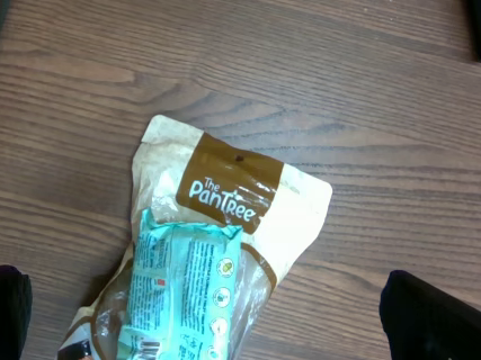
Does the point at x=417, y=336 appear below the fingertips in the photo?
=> yes
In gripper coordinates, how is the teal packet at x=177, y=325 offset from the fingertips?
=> 0.6 in to the left / 5.4 in down / 3.9 in forward
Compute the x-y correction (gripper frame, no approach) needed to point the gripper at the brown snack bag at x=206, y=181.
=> 0.2 in to the right / 2.5 in down
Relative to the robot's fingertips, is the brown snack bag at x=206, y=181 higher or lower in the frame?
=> higher
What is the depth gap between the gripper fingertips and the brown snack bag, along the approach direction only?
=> 6.5 in
